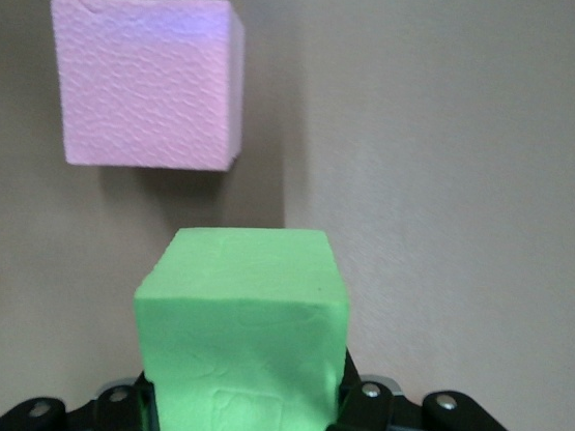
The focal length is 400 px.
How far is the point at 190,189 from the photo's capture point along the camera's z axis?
8.39 inches

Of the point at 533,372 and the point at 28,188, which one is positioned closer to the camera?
the point at 28,188

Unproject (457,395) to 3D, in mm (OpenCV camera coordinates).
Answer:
(46, 48, 109)

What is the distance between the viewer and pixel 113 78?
5.47 inches

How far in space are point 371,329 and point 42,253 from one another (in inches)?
7.71

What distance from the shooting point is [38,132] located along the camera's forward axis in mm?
203

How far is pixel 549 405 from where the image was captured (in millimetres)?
266

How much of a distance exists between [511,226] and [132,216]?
0.211 m

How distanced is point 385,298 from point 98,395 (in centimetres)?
16.8

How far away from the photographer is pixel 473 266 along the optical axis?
23.4 cm

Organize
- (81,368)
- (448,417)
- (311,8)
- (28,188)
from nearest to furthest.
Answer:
(448,417)
(311,8)
(28,188)
(81,368)

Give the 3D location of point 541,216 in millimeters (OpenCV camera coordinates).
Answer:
(143, 0, 226)

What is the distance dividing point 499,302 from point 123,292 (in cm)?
22.2

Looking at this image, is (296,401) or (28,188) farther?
(28,188)

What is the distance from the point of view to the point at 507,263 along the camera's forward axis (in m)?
0.235

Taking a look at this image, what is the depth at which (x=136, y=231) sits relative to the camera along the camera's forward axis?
21.9cm

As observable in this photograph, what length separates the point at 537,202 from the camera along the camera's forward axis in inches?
8.81

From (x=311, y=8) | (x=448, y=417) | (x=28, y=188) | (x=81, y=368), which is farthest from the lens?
(x=81, y=368)

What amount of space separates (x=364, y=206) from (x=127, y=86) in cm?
13.4

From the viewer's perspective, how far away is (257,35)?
0.636ft

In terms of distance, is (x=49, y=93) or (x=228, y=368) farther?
(x=49, y=93)

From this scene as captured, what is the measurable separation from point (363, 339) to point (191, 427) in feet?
0.484

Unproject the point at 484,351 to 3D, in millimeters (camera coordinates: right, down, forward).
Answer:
(123, 85, 252)
